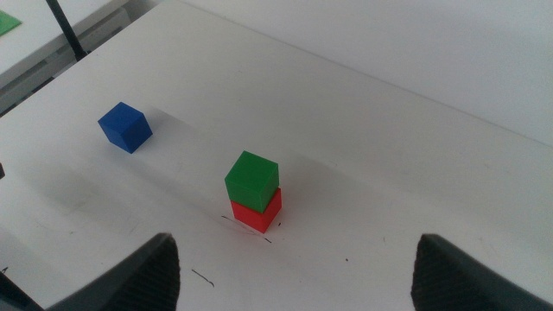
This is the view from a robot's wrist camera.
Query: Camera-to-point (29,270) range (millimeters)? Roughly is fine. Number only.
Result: 522
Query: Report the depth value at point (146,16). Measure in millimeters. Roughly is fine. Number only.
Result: 875
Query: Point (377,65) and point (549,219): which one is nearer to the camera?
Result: point (549,219)
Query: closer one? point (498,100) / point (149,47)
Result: point (498,100)
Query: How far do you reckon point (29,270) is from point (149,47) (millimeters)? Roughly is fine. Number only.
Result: 473
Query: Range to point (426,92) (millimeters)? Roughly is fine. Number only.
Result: 679
